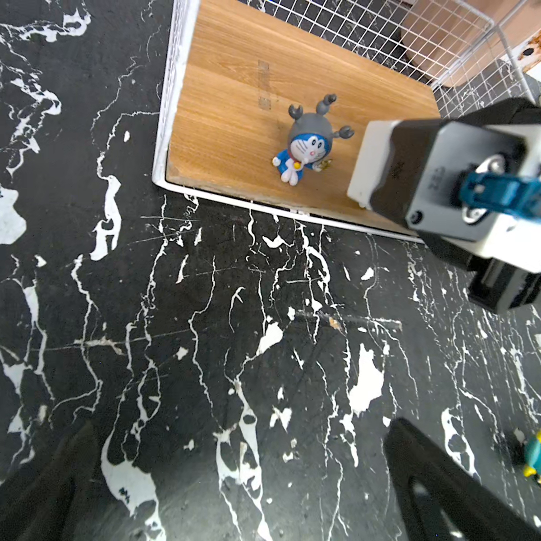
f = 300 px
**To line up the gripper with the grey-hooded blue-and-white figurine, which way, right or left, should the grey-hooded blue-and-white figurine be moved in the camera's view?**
left

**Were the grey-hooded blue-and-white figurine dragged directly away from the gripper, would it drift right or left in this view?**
right

